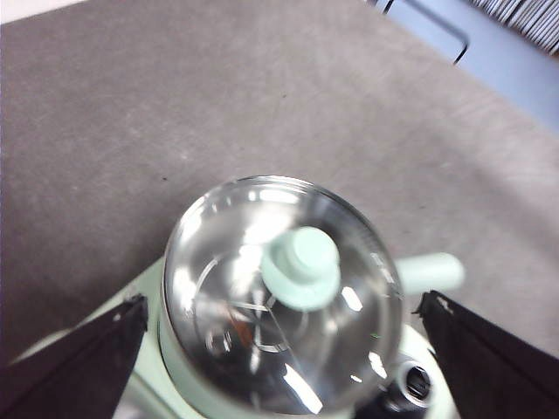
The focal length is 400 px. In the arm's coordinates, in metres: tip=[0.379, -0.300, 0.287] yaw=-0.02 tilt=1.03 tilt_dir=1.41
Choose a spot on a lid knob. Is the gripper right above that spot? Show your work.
Lid knob: pixel (300, 265)
Where the gripper would land: (239, 397)
Error right in the image ≈ 0.023 m
Error up in the image ≈ 0.056 m
Image right, in the arm's axes = (cos(yaw), sin(yaw)) = (cos(-0.02), sin(-0.02)) = (1.000, -0.020)
Image up, in the arm's axes = (-sin(yaw), cos(yaw)) = (0.020, 1.000)
Move = error right × image right + error up × image up = 0.023 × (1.000, -0.020) + 0.056 × (0.020, 1.000) = (0.024, 0.056) m
Goal = tip + move = (0.379, -0.300) + (0.024, 0.056) = (0.403, -0.244) m
Distance to move = √(0.024² + 0.056²) = 0.061 m
Lined up (within 0.02 m)? 0.061 ≥ 0.02, so no
